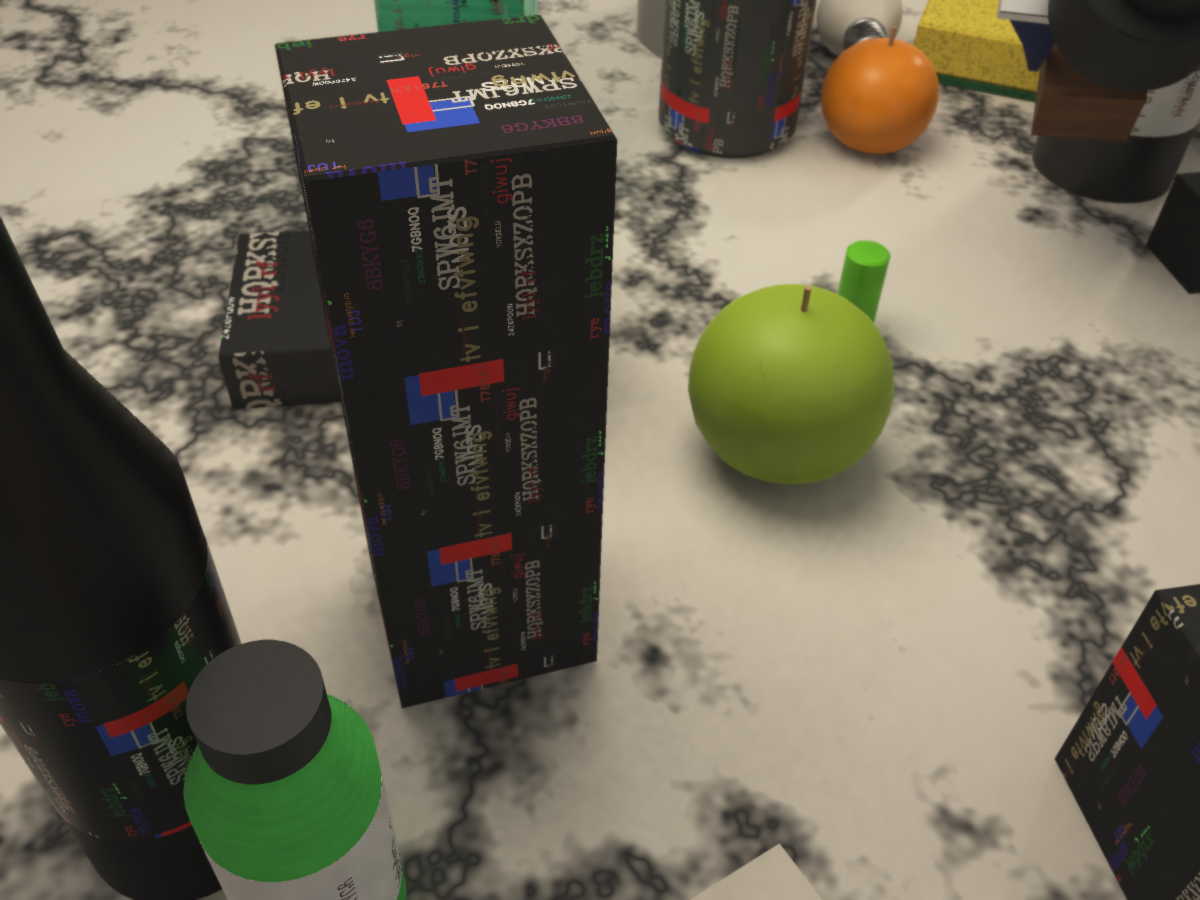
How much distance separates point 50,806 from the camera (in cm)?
35.0

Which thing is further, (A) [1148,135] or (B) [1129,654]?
(A) [1148,135]

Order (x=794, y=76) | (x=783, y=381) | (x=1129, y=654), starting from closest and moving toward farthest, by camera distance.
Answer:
(x=1129, y=654) < (x=783, y=381) < (x=794, y=76)

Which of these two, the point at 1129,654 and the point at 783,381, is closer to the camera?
the point at 1129,654

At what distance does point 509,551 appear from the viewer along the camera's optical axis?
33.8cm

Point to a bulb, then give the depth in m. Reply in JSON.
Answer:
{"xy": [856, 21], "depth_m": 0.678}

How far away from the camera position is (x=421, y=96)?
26.1cm

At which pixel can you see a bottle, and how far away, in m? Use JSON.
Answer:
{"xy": [286, 782], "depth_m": 0.256}

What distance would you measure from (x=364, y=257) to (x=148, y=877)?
0.190 m

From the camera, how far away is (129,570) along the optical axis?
0.790 ft

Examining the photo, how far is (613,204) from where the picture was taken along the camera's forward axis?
262 mm

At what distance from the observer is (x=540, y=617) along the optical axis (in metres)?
0.365

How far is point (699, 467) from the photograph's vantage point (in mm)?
461

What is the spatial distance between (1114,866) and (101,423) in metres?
0.309

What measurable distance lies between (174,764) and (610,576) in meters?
0.178

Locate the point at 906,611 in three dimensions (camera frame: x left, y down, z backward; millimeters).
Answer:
(-112, 59, -412)

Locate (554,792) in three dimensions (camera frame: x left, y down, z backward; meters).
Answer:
(0.014, 0.108, -0.358)

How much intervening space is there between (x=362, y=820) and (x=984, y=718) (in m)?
0.215

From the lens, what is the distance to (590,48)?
28.56 inches
